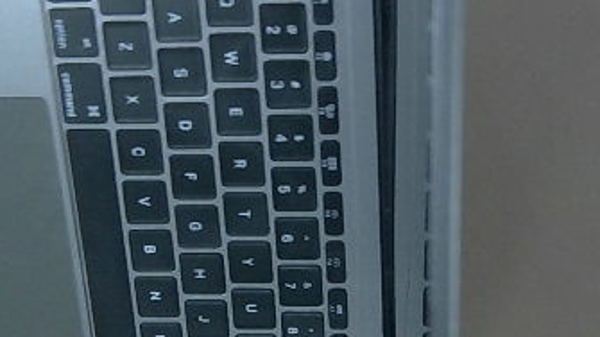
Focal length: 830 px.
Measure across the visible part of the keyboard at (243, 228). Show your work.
True span: about 9.2 cm
Edge pixels: (82, 236), (343, 224)
Span in pixels = sqrt((343 - 82)^2 + (236 - 224)^2) = 261 px
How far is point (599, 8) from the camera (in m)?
0.321
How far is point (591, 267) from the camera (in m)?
0.358
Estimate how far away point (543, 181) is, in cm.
34.3
